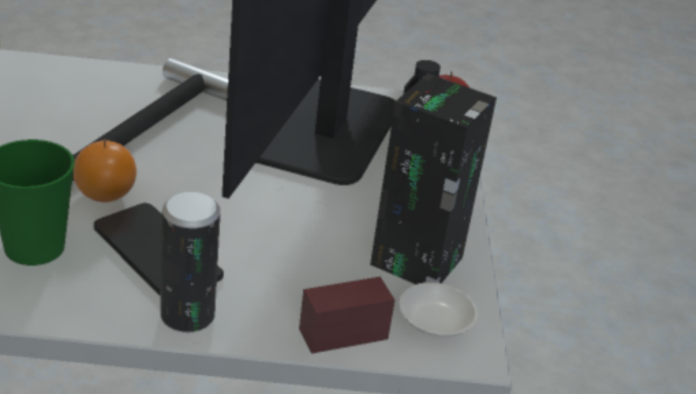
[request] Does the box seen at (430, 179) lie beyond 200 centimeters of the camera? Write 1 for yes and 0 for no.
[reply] 0
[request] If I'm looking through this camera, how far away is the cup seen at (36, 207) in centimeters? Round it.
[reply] 104
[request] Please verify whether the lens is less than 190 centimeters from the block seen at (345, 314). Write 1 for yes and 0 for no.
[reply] 1
